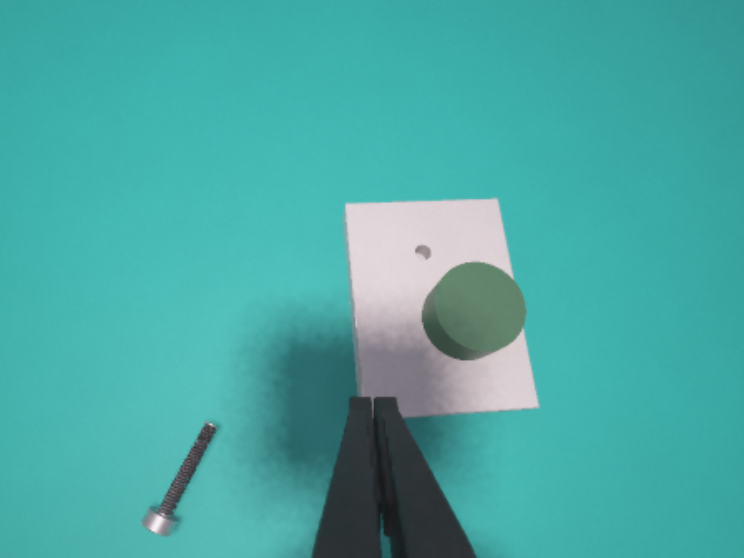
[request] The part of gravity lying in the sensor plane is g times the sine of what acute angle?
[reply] about 21°
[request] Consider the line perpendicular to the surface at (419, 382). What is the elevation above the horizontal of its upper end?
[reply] about 90°
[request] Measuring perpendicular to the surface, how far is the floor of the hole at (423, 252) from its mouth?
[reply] about 0.9 cm
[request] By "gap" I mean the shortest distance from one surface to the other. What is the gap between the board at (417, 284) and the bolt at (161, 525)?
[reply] about 5.3 cm
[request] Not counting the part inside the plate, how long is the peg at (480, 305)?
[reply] about 1.9 cm
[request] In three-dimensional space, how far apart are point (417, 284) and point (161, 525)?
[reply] about 12.6 cm
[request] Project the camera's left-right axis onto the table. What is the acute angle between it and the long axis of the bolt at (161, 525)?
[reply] about 66°
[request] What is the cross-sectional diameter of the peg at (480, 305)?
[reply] about 3.3 cm
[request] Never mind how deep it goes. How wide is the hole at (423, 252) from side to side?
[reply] about 0.7 cm
